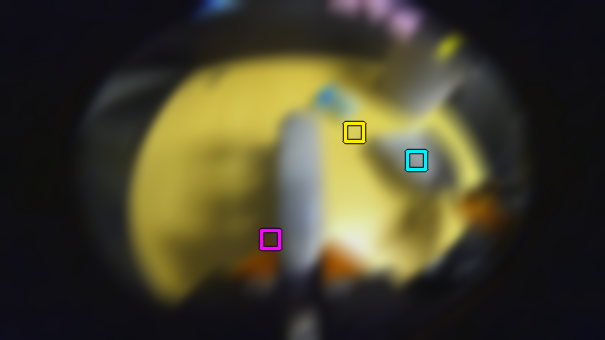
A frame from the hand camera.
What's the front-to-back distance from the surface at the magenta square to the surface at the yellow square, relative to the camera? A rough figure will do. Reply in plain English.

The gap is 9 cm.

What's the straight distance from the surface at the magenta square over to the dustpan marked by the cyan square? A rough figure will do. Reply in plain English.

29 cm

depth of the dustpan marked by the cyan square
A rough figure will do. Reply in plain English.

Looks like 23 cm.

